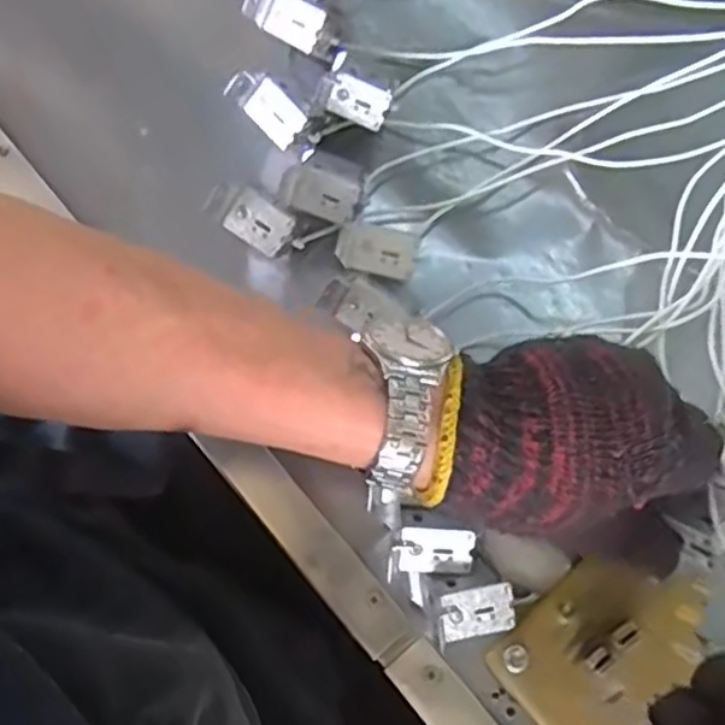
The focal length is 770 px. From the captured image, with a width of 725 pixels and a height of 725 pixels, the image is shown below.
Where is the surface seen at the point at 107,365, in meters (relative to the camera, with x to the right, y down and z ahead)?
(-0.086, 0.001, 0.257)

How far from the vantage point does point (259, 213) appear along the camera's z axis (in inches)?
14.74

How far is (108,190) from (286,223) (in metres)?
0.151

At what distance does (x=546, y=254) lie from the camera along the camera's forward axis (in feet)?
1.384

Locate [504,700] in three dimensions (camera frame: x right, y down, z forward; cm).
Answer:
(6.7, 16.0, 36.3)

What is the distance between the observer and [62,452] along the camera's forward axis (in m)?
0.444

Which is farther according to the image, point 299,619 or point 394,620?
point 299,619

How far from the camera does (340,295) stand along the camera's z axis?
359 mm

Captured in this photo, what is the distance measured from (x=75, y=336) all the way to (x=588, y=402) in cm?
19.5

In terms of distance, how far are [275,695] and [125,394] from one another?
9.56 inches

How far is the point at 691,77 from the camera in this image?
43.1 cm

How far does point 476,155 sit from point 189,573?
293 mm

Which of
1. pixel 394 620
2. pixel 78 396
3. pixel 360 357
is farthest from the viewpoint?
pixel 394 620

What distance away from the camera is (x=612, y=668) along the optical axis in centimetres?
35.7

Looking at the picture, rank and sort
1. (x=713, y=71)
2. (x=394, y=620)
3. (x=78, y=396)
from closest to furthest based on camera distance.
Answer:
(x=78, y=396)
(x=394, y=620)
(x=713, y=71)

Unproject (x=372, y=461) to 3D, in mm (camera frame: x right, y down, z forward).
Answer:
(4, 38, 294)

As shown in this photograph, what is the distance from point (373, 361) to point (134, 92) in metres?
0.254

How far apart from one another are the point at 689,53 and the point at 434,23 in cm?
15.4

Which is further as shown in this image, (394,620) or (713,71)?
(713,71)

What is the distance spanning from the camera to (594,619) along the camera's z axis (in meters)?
0.365

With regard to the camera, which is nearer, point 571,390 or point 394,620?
point 571,390

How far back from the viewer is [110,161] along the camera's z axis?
0.456 m

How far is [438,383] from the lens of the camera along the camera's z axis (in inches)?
11.82
